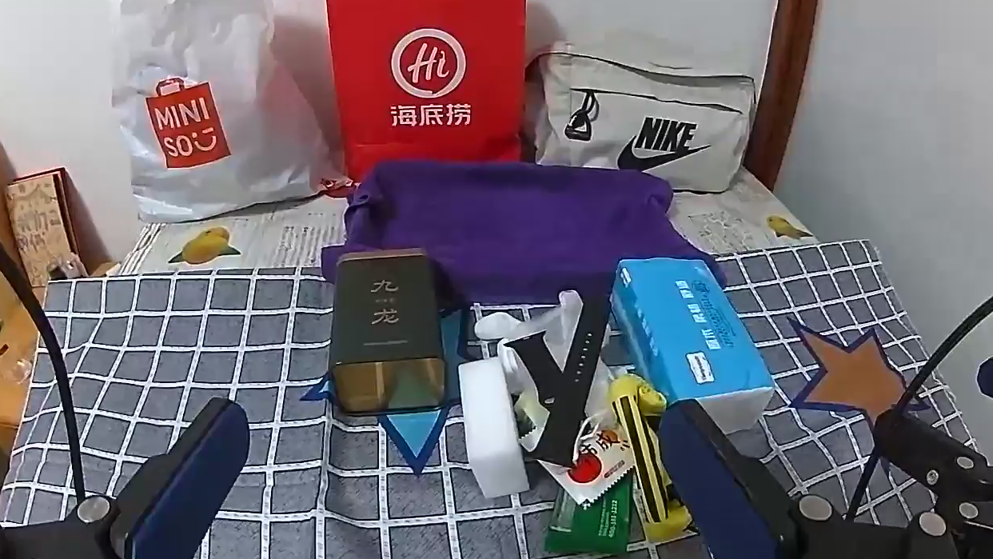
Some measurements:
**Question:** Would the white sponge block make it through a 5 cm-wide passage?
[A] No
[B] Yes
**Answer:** [B]

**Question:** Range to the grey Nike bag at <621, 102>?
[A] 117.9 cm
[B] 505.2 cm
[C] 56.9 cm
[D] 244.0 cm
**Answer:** [C]

